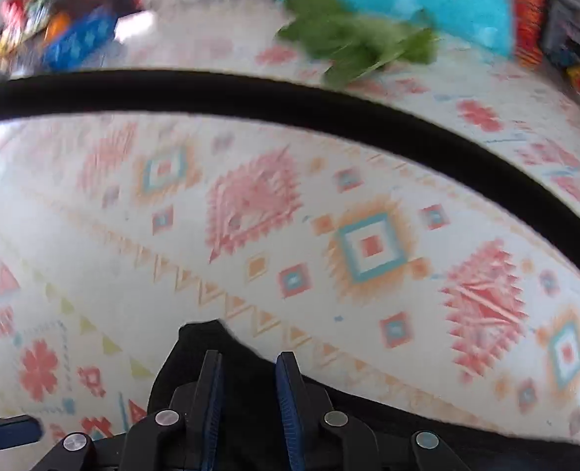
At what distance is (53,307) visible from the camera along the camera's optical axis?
0.645 ft

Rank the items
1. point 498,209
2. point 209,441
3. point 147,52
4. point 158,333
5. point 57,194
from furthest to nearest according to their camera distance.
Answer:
1. point 147,52
2. point 57,194
3. point 498,209
4. point 158,333
5. point 209,441

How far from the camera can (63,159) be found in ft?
0.96

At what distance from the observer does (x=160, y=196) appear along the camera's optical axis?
0.24 meters

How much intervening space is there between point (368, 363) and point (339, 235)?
87mm

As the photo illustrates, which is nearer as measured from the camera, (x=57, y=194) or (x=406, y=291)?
(x=406, y=291)

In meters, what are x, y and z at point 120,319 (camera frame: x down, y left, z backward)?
(0.058, 0.121, -0.188)

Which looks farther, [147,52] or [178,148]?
[147,52]

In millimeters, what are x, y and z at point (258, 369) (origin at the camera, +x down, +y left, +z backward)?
(76, 17, -160)

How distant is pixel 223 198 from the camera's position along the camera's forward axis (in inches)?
9.09

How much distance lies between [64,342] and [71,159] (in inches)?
9.00

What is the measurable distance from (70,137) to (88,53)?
1.187 feet

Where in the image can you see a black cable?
(249, 94)

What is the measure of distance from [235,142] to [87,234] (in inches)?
6.24

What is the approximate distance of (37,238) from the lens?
23.7 centimetres

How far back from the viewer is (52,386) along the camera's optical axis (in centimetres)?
16.2

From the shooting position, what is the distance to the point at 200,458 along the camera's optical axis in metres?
0.06

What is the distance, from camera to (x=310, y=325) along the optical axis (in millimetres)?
179
